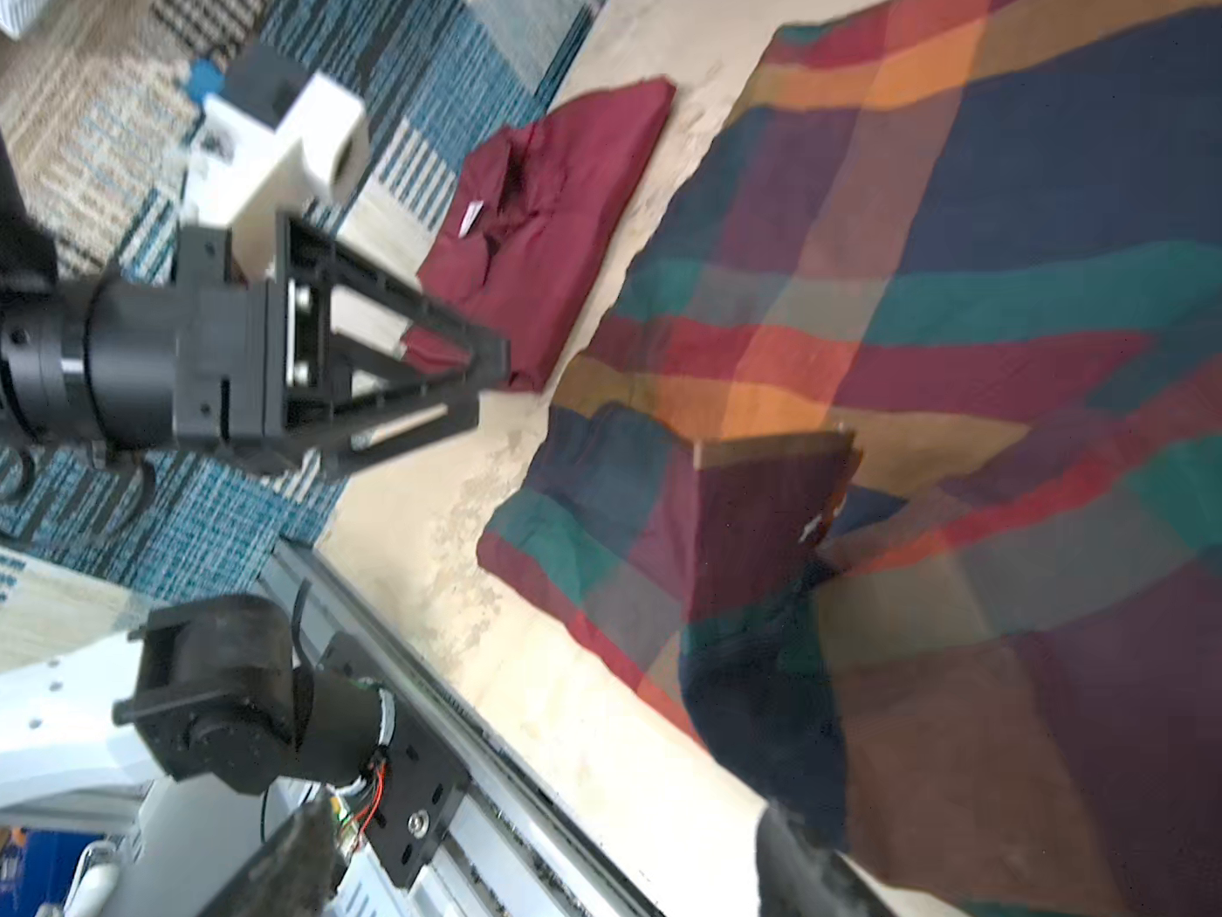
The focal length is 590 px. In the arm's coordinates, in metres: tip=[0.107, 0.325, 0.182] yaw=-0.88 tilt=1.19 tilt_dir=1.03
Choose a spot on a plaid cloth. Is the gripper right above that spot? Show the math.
Plaid cloth: pixel (1075, 370)
Where the gripper would land: (823, 887)
Gap right in the image ≈ 0.123 m
Gap up in the image ≈ 0.144 m
Image right, in the arm's axes = (cos(yaw), sin(yaw)) = (cos(-0.88), sin(-0.88)) = (0.637, -0.771)
Image up, in the arm's axes = (-sin(yaw), cos(yaw)) = (0.771, 0.637)
Move = gap right · image right + gap up · image up = 0.123 · (0.637, -0.771) + 0.144 · (0.771, 0.637) = (0.189, -0.003) m
New position = tip + move = (0.107, 0.325) + (0.189, -0.003) = (0.296, 0.322) m
Length of the move = √(0.189² + (-0.003)²) = 0.189 m
Lined up (within 0.02 m)? 0.189 ≥ 0.02, so no
